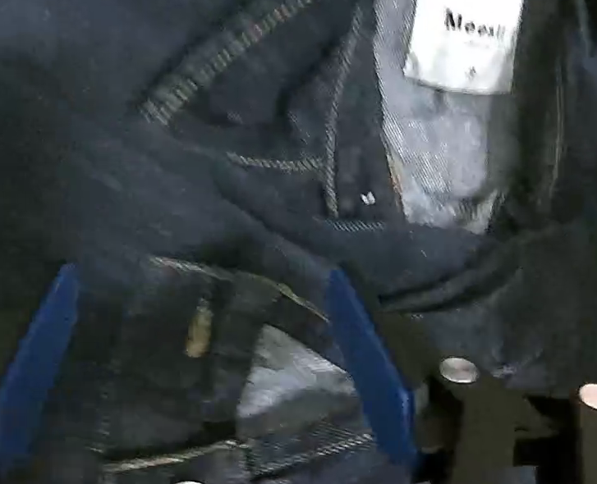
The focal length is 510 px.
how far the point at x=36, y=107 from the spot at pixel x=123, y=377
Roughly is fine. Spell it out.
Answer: Ten centimetres.
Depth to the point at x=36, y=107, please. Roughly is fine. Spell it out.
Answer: Sixteen centimetres.
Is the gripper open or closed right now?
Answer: It's open
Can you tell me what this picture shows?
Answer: A gripper with two blue fingers is held over dark denim clothing with pale stitching.
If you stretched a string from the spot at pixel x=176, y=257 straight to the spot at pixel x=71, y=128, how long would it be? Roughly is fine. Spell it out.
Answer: Six centimetres.
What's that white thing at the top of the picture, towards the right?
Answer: A clothing label
